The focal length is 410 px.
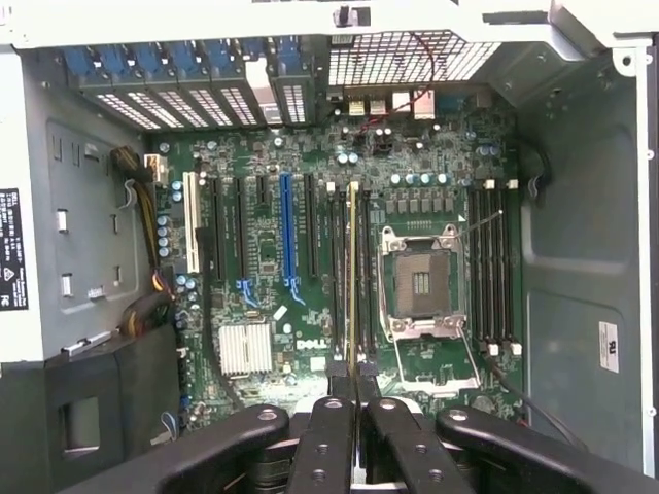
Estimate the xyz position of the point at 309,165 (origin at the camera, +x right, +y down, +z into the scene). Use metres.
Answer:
(-0.017, -0.077, 0.357)

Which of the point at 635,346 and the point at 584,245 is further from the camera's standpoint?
the point at 584,245

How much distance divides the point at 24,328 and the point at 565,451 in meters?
0.25

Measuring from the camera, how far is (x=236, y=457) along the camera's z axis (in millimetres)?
91

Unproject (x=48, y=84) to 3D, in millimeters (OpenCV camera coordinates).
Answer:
(-159, -95, 228)

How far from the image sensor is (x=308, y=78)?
0.825ft

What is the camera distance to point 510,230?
1.182 ft

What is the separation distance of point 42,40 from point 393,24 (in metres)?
0.18

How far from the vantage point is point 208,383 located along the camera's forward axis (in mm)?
362

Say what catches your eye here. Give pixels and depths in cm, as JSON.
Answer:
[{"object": "motherboard", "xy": [257, 207], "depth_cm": 35.7}, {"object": "open processor socket", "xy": [421, 282], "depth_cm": 36.1}]

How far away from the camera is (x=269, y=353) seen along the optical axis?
0.35m

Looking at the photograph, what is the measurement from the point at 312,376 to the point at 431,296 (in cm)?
12.8

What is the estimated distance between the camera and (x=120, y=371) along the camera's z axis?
9.77 inches

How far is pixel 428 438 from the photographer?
0.09 m

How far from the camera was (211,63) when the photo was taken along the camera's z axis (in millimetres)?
241

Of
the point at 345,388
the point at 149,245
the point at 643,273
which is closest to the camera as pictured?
the point at 345,388

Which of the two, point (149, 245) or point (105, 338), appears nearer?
point (105, 338)

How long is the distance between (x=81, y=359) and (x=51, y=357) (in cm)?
1.5
